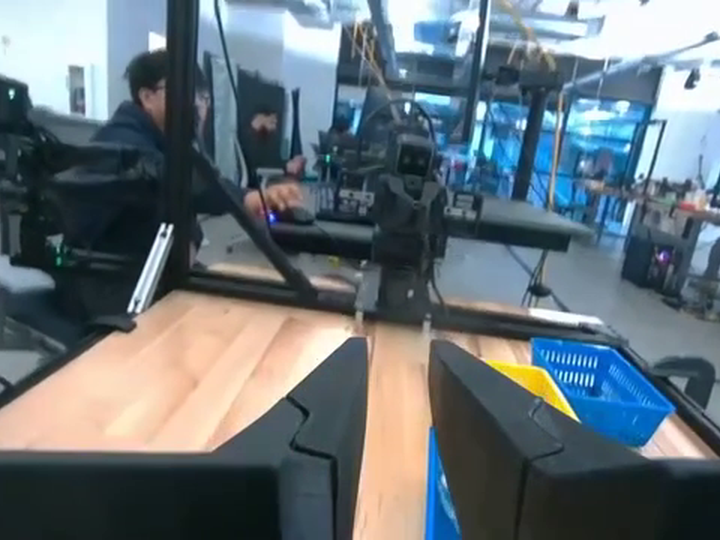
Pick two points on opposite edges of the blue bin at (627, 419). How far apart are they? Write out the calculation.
True size: about 16.3 cm
Opposite edges: (552, 339), (650, 437)
Apparent size = sqrt((650 - 552)^2 + (437 - 339)^2) = 139 px
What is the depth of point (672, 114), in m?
4.676
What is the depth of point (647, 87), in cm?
463.1
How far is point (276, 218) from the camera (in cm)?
112.5
